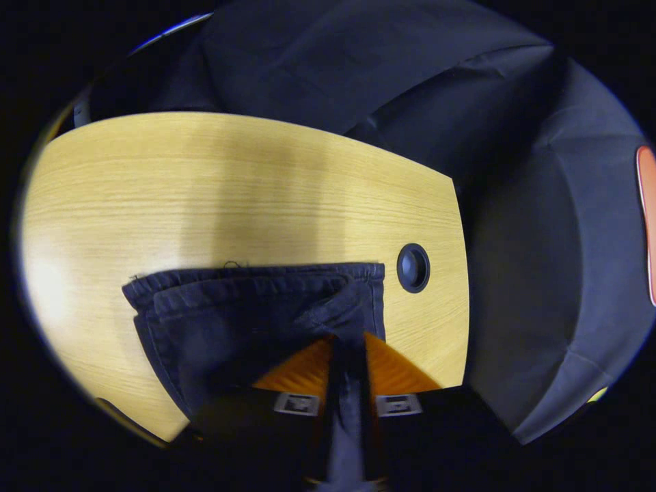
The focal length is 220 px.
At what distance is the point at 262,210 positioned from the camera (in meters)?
0.167

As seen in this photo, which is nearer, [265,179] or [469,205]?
[265,179]

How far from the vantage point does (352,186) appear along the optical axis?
21.8 centimetres

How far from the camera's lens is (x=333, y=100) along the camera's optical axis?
1.286ft

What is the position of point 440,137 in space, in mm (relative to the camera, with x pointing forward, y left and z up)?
(374, -236, 274)

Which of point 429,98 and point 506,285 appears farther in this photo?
point 429,98

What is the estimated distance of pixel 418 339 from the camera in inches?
9.64

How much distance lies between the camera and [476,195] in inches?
12.50

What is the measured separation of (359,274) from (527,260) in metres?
0.251

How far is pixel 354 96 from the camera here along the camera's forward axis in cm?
36.9

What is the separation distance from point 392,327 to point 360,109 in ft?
1.609

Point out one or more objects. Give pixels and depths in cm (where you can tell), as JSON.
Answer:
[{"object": "jeans", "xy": [253, 307]}, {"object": "table", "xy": [226, 190], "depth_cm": 15.2}]

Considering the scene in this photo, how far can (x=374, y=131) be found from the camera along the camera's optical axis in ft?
1.471

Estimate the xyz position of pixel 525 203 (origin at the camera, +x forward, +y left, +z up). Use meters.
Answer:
(0.217, -0.287, 0.074)

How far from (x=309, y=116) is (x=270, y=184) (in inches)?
16.32

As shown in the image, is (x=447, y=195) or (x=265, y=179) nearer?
(x=265, y=179)

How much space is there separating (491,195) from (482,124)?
0.604 feet

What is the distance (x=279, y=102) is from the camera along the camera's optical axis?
0.430 meters
